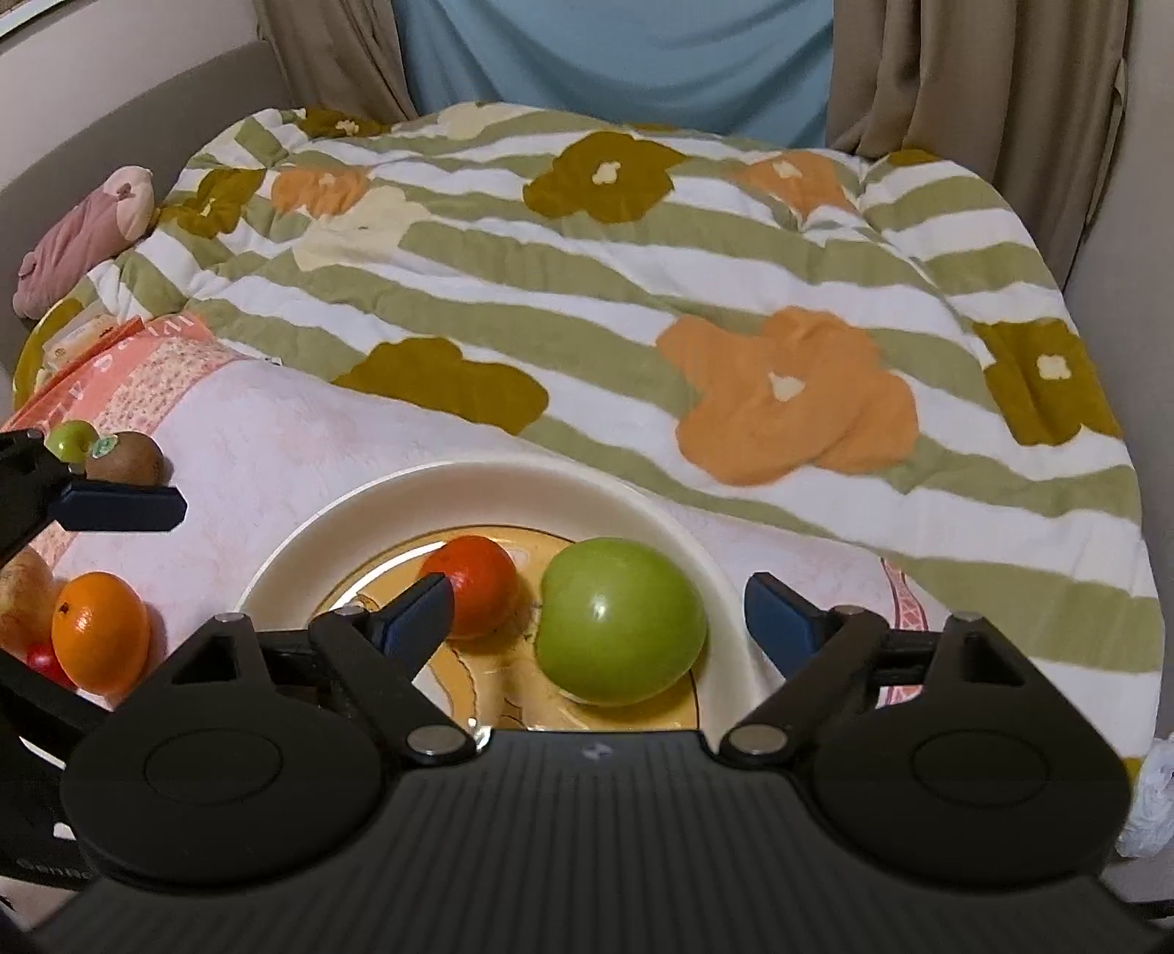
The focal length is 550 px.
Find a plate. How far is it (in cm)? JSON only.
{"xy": [365, 548], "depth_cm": 21.4}
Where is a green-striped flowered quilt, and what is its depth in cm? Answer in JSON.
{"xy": [817, 343], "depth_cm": 54.5}
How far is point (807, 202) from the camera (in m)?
0.758
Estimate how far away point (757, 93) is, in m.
1.029
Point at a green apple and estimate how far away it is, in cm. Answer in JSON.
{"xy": [621, 624], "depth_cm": 15.0}
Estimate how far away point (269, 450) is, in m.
0.269
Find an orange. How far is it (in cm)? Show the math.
Position in the image: (483, 574)
Endpoints: (451, 540), (496, 628)
Apparent span = √((496 − 451)² + (628 − 540)²) = 99 px
Physical span ≈ 3.5 cm
Distance = focal length × physical span / apparent span = 550 × 3.5 / 99 = 19.4 cm
